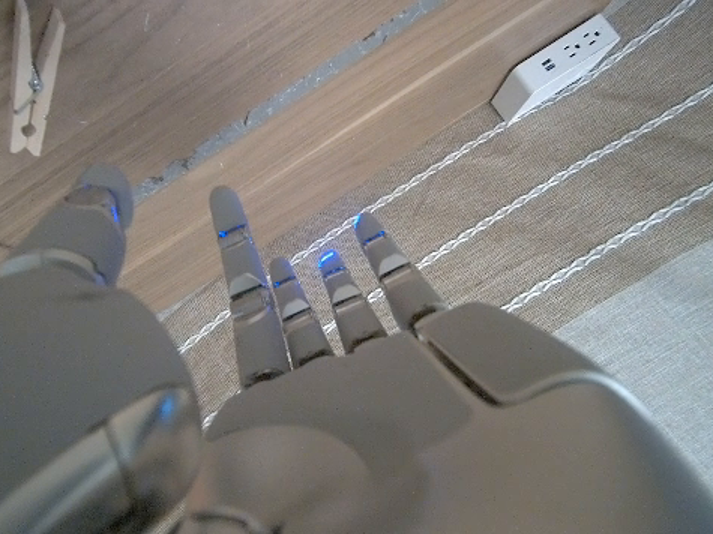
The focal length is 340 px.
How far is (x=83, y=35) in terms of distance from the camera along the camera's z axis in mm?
138

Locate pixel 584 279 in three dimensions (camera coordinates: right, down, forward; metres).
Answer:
(0.287, 0.016, 0.480)

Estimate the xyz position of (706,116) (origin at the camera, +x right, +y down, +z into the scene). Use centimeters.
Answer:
(44.4, -17.8, 51.2)

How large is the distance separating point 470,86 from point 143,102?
0.393 m

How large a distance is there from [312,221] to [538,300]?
31.8 cm

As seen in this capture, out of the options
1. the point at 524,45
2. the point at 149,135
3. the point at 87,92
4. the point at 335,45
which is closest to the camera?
the point at 87,92

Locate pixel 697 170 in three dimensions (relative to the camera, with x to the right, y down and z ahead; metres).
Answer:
(0.426, -0.112, 0.501)

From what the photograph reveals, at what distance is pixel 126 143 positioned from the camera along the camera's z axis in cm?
19.8

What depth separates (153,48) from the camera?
0.163 meters

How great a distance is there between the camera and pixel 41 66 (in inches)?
5.17

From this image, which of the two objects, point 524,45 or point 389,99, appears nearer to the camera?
point 389,99

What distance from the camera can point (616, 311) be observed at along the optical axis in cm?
47.2

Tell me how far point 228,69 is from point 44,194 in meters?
0.139

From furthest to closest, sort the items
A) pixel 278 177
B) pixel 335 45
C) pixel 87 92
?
pixel 278 177 > pixel 335 45 > pixel 87 92

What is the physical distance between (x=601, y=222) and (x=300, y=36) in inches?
17.87

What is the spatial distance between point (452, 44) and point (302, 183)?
0.195 metres

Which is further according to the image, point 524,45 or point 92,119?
point 524,45

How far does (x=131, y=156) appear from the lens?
0.684 ft

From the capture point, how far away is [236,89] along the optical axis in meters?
0.219

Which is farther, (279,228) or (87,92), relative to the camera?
(279,228)

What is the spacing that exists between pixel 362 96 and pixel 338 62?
0.207 feet

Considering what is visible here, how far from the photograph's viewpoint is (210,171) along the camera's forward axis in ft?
0.894

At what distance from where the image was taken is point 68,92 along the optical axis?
5.97 inches
